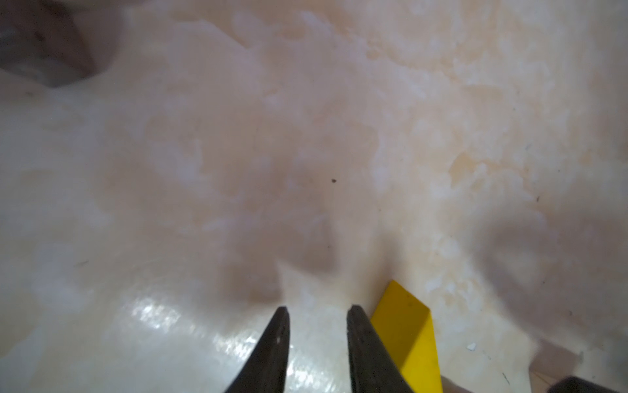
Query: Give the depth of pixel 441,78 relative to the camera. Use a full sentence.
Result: From the lens, pixel 441,78 is about 11.7cm away.
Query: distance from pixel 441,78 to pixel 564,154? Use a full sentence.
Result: The distance of pixel 441,78 from pixel 564,154 is about 11.2cm.
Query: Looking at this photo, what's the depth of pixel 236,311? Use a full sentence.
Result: Measured from the camera, pixel 236,311 is 10.0cm away.
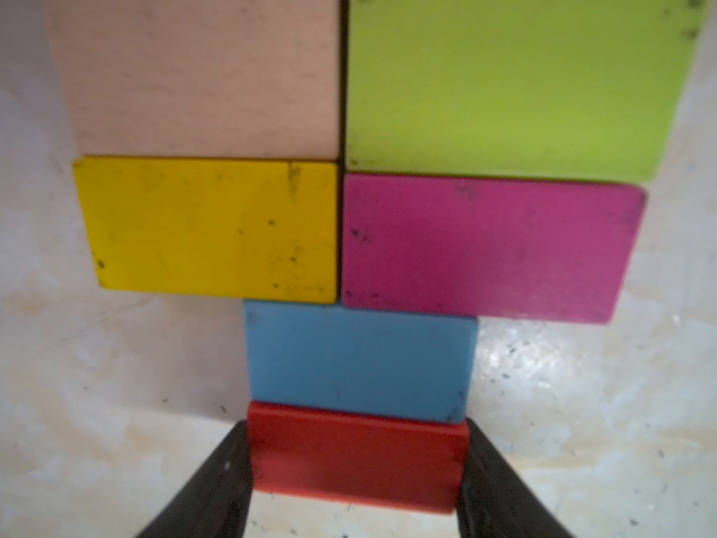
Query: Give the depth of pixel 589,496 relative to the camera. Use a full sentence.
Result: From the lens, pixel 589,496 is about 10.2cm away.
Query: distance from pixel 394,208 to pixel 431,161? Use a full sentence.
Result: The distance of pixel 394,208 from pixel 431,161 is about 1.1cm.
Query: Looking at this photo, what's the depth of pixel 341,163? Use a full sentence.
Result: Measured from the camera, pixel 341,163 is 6.4cm away.
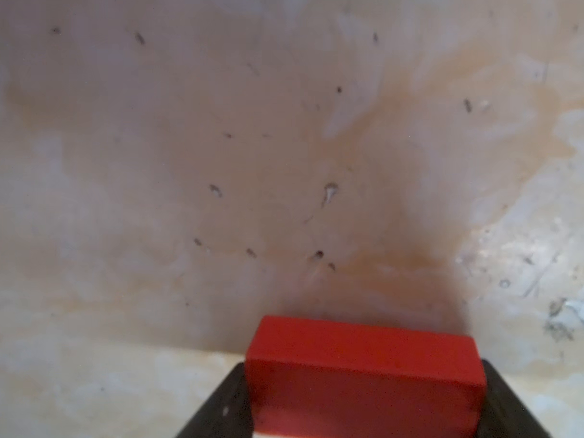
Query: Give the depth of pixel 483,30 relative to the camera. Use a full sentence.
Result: From the lens, pixel 483,30 is about 6.2cm away.
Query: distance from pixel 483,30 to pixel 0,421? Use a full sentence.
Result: The distance of pixel 483,30 from pixel 0,421 is about 20.8cm.
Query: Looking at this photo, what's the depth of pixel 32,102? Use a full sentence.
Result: Measured from the camera, pixel 32,102 is 9.7cm away.
